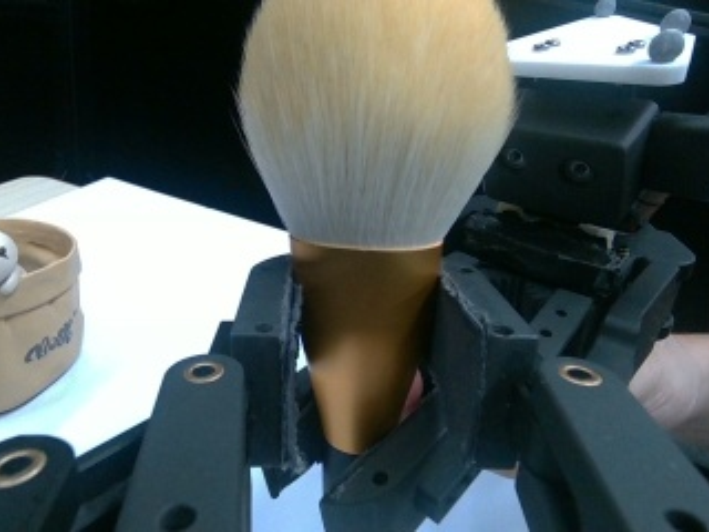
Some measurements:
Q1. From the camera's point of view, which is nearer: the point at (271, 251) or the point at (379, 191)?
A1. point at (379, 191)

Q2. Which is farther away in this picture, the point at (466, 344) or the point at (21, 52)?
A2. point at (21, 52)

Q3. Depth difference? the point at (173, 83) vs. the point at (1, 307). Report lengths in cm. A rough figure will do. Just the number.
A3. 99

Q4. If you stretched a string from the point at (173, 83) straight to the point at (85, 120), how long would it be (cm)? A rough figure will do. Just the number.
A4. 36

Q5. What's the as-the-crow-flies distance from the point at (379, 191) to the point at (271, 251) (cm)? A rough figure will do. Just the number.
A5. 40

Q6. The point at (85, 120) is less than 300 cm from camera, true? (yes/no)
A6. yes

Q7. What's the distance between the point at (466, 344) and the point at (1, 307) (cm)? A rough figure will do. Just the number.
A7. 23

